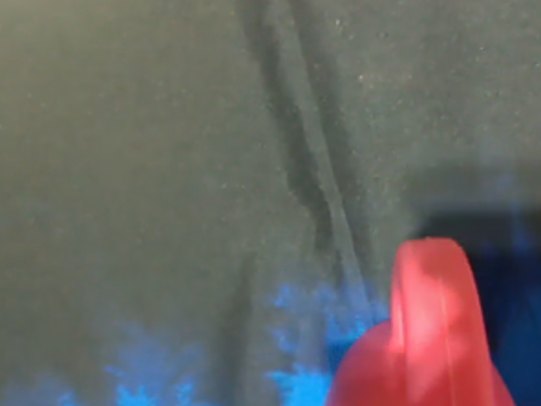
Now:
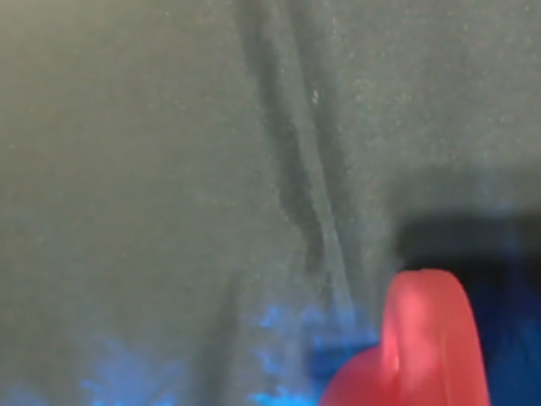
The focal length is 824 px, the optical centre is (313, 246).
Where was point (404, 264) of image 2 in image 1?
[409, 235]
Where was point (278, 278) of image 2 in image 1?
[290, 258]
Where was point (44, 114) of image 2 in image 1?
[57, 109]
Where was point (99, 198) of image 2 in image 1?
[113, 188]
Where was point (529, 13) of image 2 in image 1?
out of view
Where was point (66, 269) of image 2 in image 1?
[85, 259]
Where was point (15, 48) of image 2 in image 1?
[26, 46]
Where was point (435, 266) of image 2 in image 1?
[439, 234]
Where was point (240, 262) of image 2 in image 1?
[252, 244]
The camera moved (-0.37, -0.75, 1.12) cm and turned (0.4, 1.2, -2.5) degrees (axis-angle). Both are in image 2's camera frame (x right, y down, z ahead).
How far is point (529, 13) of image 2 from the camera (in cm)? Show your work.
In image 1: out of view, so can't triangulate
Estimated depth ≈ 38.6 cm
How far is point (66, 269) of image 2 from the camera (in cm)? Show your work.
In image 1: (85, 259)
Lens distortion: small
Without the rotation = (85, 259) rotated by (-0.4, -1.2, 2.5) degrees = (66, 254)
Disparity in y = 254 - 269 = -15 px
Pixels from centre = 254 - 246 = 8 px
Depth = (focal length × move down - pixels from centre × move ahead) / disparity = (824 × (-0.75) - 8 × 1.12) / (-15) = (-618 - 8.96) / (-15) = -626.96 / (-15) = 41.8 cm
